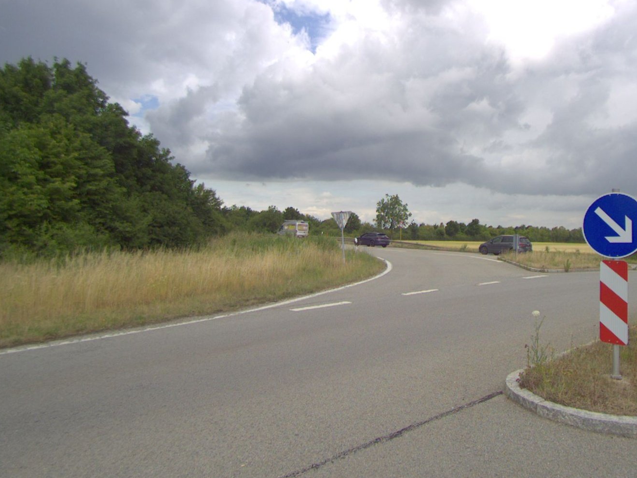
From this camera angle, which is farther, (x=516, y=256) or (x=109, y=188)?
(x=109, y=188)

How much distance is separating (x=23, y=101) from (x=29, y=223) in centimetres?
677

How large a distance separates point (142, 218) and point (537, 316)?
20081mm

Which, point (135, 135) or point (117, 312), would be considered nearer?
point (117, 312)

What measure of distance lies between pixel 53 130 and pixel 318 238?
13227 millimetres

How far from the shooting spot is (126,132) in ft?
84.0

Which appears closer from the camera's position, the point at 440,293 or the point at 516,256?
the point at 440,293

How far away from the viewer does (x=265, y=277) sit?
14.5 m

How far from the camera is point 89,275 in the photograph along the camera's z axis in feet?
36.3

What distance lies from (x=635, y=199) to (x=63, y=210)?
837 inches

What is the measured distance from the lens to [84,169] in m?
22.5

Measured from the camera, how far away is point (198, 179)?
4367 cm

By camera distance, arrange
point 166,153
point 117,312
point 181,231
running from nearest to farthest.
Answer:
point 117,312 → point 181,231 → point 166,153

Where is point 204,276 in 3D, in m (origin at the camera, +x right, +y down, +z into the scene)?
(-3.00, 0.95, 12.90)

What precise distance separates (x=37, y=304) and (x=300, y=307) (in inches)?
197

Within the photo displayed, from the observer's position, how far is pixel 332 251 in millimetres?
21777

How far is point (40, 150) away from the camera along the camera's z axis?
69.8 ft

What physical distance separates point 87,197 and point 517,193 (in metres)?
21.9

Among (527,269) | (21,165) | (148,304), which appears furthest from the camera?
(21,165)

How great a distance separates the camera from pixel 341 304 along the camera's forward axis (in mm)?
9413

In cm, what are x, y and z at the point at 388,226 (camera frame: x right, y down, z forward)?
(940, -154, 6279)

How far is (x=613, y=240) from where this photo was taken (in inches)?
166

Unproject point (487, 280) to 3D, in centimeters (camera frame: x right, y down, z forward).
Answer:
(481, 115, 1319)
